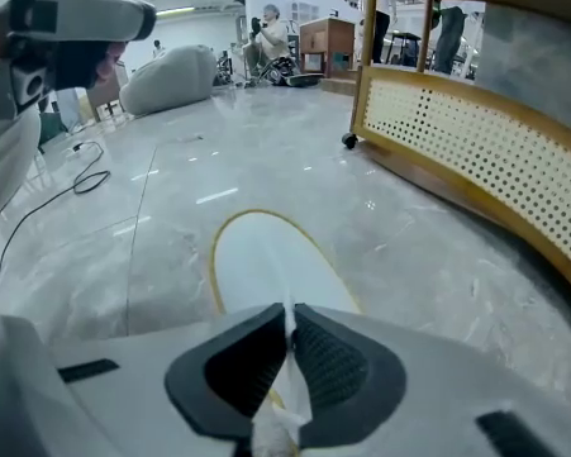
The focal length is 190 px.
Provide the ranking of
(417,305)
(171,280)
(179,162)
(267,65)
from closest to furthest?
1. (417,305)
2. (171,280)
3. (179,162)
4. (267,65)

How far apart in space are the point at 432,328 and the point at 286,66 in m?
2.68

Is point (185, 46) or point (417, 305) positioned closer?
point (417, 305)

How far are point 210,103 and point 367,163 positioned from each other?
1331mm

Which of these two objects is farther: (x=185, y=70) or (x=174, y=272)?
(x=185, y=70)

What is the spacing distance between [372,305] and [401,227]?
5.30 inches

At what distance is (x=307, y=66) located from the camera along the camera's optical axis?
204.1cm

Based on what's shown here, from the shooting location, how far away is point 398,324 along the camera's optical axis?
0.16 meters

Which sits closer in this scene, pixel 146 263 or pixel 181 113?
pixel 146 263

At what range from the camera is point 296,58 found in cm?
193.9

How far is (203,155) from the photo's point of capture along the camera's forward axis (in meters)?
0.45

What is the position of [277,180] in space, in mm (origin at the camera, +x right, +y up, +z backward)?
(-14, 90, -347)

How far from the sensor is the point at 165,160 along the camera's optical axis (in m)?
0.45

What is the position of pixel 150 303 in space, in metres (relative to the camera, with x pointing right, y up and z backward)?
(-0.150, -0.086, -0.183)

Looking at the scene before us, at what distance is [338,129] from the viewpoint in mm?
570

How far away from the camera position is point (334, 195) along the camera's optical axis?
0.31m

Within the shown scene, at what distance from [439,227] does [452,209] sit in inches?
2.71

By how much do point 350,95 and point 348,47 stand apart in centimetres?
104.8

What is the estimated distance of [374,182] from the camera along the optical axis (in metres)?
0.33

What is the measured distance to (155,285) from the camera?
0.650 ft

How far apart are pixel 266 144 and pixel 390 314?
1.527 ft

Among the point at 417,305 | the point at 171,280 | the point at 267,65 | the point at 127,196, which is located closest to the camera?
the point at 417,305

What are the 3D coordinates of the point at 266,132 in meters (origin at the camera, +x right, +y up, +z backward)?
(-0.063, 0.309, -0.563)
